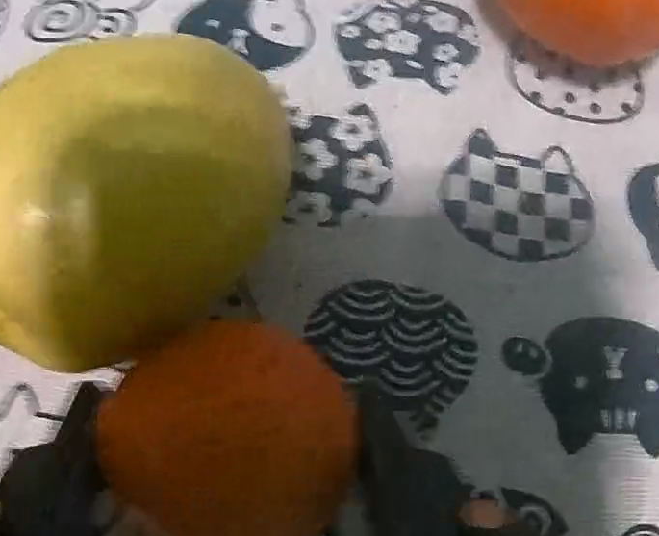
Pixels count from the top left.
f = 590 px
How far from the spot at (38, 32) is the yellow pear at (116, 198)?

117 mm or so.

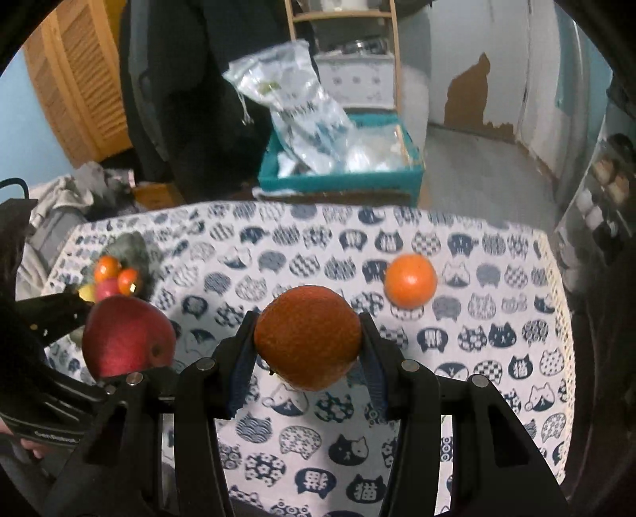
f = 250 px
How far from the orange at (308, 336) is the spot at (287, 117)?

515 mm or so.

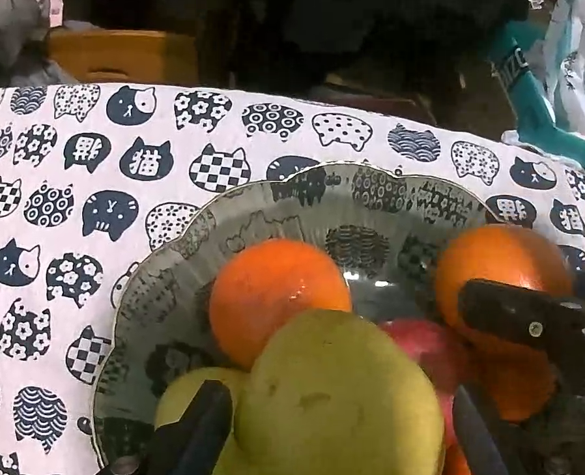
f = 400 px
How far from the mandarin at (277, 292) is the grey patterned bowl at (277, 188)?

94 mm or so.

